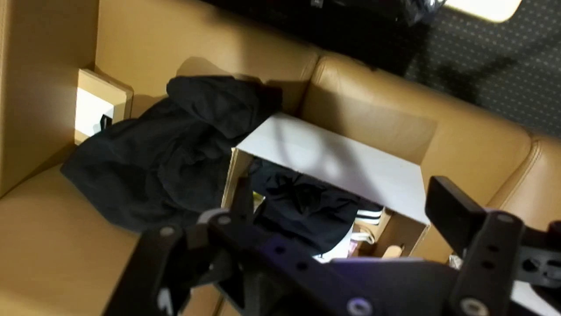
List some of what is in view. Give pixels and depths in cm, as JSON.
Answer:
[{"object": "jersey", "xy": [306, 206], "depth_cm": 66.8}, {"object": "box", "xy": [342, 158], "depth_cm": 70.8}]

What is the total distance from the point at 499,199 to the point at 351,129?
44.6cm

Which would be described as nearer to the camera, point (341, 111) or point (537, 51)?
point (341, 111)

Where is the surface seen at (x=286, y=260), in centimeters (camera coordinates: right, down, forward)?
(0.1, 2.8, 8.7)

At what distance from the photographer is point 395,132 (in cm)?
81.7

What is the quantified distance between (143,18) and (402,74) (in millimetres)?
872

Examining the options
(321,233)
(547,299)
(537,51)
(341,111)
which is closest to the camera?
(547,299)

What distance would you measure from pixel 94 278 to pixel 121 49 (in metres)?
0.56

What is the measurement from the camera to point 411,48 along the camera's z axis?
114.6 cm

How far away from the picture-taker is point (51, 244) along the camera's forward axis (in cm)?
69.9

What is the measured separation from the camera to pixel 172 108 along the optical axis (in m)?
0.78

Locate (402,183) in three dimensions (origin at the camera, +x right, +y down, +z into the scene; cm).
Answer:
(25.4, 5.2, 67.9)

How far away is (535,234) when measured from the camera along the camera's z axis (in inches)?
4.52

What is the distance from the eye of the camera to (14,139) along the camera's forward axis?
733 mm

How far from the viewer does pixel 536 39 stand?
3.601ft

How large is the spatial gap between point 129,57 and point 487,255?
3.045 ft

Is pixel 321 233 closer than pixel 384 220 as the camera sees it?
Yes

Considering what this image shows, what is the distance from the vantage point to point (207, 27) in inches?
31.21
